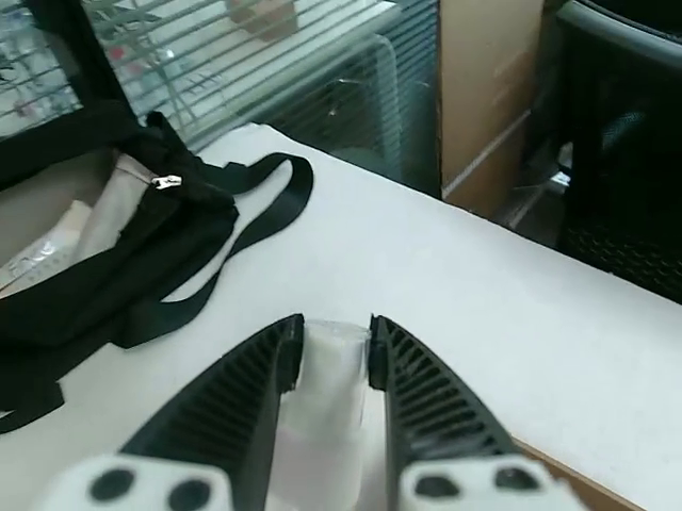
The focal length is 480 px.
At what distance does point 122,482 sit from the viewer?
7.5cm

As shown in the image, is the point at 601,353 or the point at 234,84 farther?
the point at 234,84

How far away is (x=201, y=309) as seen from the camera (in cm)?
47.5

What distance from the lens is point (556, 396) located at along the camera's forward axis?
0.382 meters

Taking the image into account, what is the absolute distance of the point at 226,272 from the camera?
508 millimetres

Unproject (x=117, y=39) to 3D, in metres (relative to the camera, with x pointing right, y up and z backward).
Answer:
(-0.247, 0.240, -0.553)

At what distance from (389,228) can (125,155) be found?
0.891ft

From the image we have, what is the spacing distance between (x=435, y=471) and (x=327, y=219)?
47.6cm

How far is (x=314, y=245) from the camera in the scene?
523 mm

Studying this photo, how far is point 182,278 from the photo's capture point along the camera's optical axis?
475 mm

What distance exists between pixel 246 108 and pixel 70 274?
41.3 centimetres

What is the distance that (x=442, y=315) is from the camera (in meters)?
0.445

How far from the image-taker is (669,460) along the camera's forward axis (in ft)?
1.111

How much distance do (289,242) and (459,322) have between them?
0.660 feet

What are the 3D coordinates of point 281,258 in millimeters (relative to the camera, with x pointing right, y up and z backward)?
(-57, -9, -515)

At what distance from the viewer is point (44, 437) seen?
40.7 cm

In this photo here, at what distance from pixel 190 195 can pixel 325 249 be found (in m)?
0.151

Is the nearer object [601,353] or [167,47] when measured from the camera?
[601,353]

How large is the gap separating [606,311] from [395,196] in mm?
245

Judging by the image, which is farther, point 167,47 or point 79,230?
point 167,47

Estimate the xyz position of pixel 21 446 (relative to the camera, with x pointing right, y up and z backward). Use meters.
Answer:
(-0.262, -0.165, -0.404)
